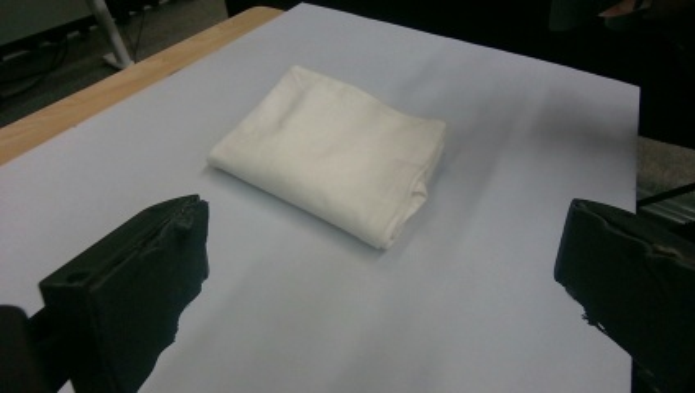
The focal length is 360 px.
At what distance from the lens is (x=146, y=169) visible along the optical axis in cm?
31.7

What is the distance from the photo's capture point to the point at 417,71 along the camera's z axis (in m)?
0.447

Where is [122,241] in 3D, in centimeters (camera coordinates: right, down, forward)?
(-4.2, 0.8, 6.6)

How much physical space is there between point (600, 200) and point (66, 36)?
2340mm

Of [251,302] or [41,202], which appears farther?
[41,202]

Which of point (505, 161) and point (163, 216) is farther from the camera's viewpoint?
point (505, 161)

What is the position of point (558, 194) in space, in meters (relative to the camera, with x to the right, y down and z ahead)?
(0.184, -0.002, 0.310)

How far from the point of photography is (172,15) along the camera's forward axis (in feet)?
6.650

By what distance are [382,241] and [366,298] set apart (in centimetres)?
4.1

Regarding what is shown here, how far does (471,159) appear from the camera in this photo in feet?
1.102

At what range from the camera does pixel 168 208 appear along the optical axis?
7.9 cm

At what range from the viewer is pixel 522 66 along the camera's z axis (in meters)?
0.464

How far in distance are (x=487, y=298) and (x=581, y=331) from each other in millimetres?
60

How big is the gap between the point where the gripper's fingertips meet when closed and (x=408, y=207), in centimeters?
16.0

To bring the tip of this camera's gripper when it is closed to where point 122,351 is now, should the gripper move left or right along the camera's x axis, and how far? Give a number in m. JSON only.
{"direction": "left", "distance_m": 0.049}

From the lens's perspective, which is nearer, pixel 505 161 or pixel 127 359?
pixel 127 359

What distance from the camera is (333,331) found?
223 mm

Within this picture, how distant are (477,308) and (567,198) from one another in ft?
0.475

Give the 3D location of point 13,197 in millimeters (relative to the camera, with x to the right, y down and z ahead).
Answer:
(-275, 0, 291)

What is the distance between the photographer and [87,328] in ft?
0.183

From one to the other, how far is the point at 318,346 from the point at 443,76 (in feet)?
1.169

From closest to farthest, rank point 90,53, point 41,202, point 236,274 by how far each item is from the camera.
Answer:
point 236,274
point 41,202
point 90,53

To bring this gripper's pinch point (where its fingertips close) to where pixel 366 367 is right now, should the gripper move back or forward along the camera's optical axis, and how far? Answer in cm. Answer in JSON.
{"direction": "forward", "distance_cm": 9.8}

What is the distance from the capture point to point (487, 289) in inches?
9.69

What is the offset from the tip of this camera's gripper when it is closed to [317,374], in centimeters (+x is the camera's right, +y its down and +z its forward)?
(-2.8, 10.2, 9.5)

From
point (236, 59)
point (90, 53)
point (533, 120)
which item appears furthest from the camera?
point (90, 53)

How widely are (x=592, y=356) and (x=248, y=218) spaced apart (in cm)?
25.2
